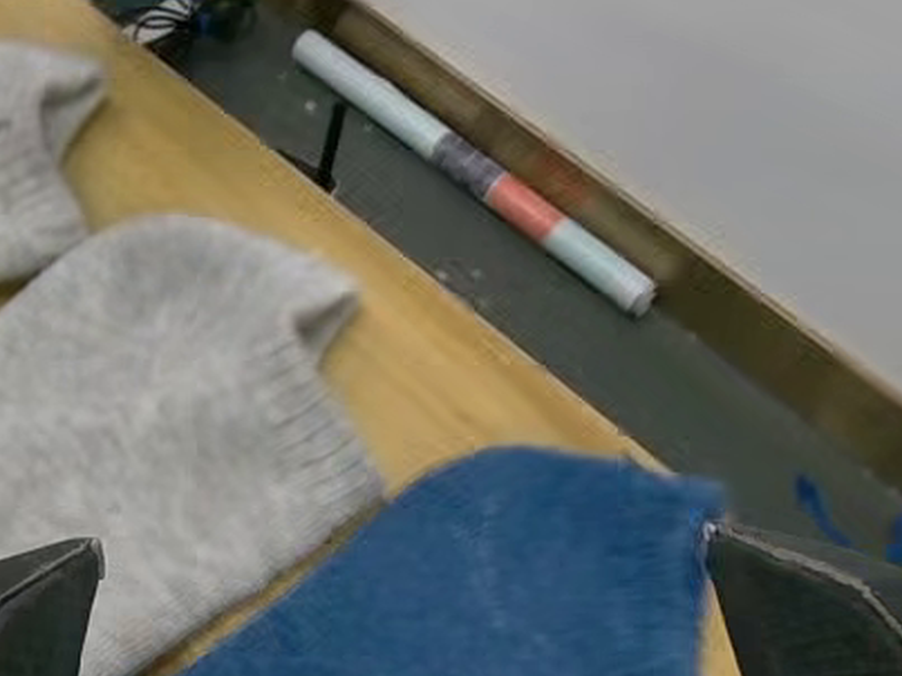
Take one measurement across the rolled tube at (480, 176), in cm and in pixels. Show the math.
Actual size ≈ 56.9 cm
Edge pixels: (296, 38), (651, 304)
Size in the image = √((651 - 296)² + (304 - 38)²) = 444 px
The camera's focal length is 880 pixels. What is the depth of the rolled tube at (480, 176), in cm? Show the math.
Depth = focal length × actual size / size in the image = 880 × 56.9 / 444 = 112.8 cm
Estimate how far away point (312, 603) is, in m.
0.173
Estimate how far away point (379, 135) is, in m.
1.121
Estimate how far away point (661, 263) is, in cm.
103.4
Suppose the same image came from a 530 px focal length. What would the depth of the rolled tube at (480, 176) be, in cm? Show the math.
Depth = focal length × actual size / size in the image = 530 × 56.9 / 444 = 67.9 cm
